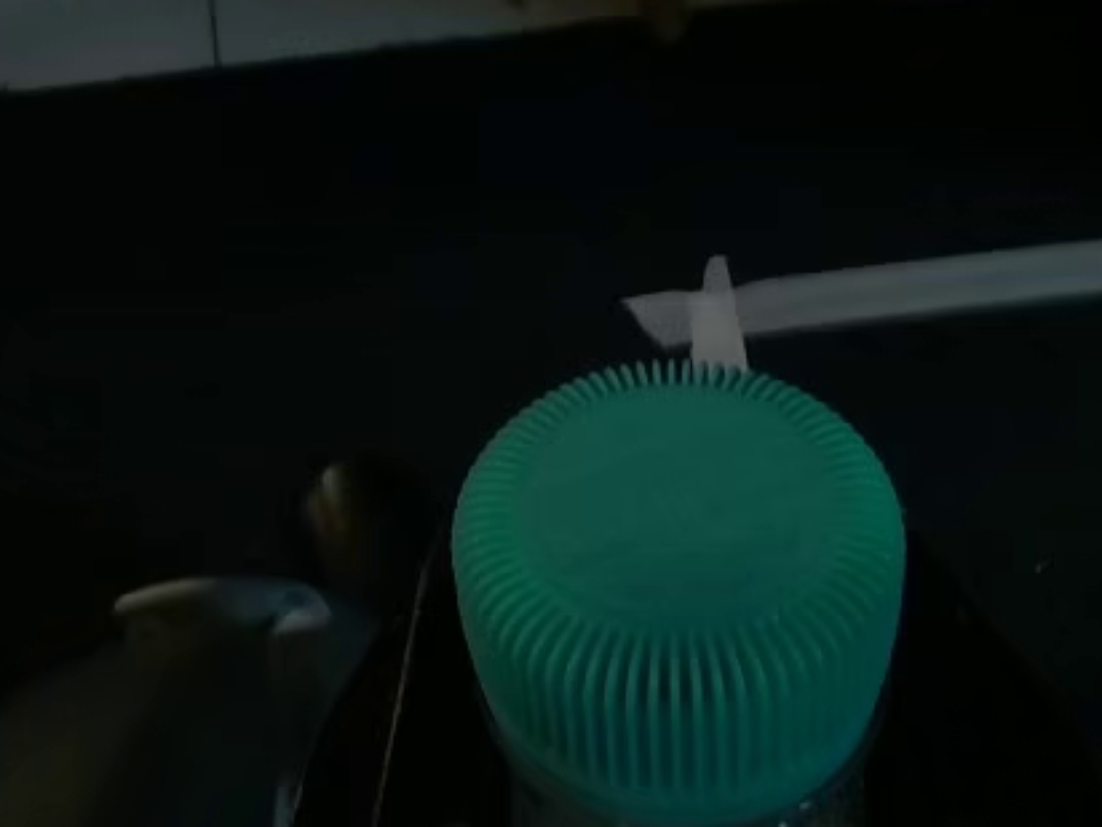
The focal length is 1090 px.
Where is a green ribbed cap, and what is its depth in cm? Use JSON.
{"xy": [680, 531], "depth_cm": 7.0}
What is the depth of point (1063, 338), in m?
0.608
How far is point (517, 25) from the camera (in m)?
0.624
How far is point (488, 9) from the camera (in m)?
0.626
